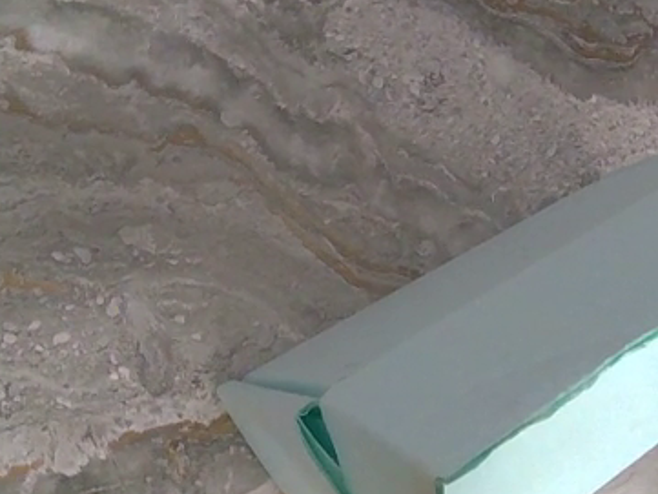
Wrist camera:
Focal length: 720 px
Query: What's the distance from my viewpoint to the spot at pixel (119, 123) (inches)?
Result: 8.7
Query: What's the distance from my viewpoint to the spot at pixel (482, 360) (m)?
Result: 0.114
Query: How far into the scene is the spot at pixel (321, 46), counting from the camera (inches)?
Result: 9.5
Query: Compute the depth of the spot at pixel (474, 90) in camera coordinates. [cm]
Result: 25.2
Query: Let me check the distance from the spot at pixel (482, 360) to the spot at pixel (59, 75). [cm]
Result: 16.1
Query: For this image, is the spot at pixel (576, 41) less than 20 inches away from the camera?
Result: Yes.
